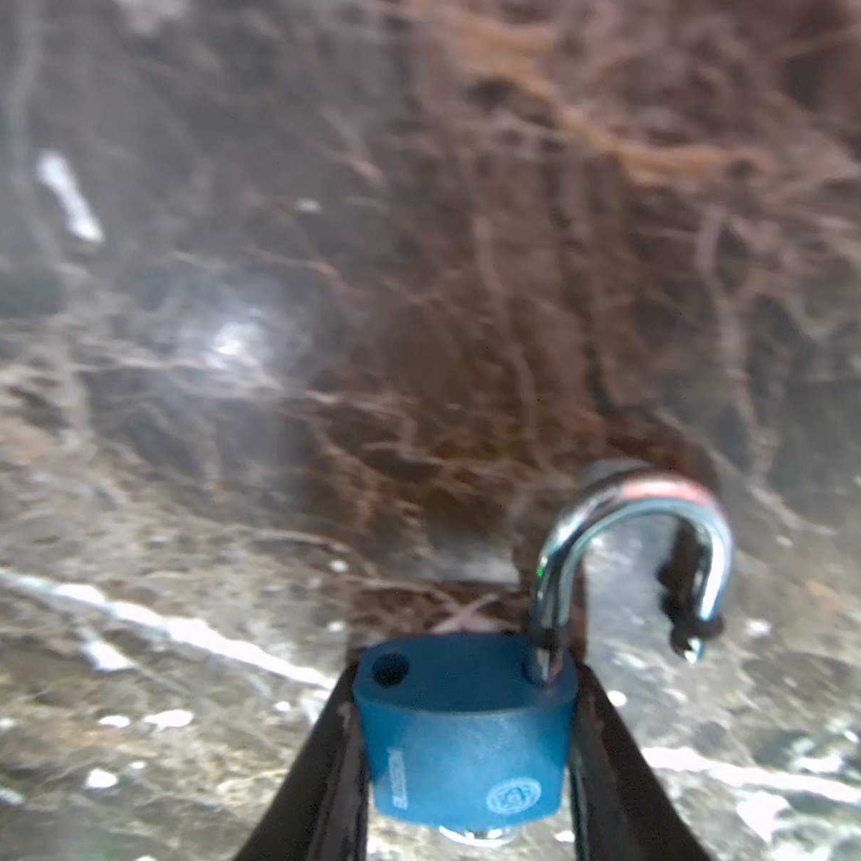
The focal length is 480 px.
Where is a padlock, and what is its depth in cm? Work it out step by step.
Pixel: (469, 730)
Opposite edges: (364, 733), (570, 733)
Apparent span = 570 − 364 = 206 px
True span ≈ 3.4 cm
Depth = focal length × true span / apparent span = 480 × 3.4 / 206 = 7.9 cm
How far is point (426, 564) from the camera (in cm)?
8.3
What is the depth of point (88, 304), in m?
0.06
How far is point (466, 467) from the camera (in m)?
0.07
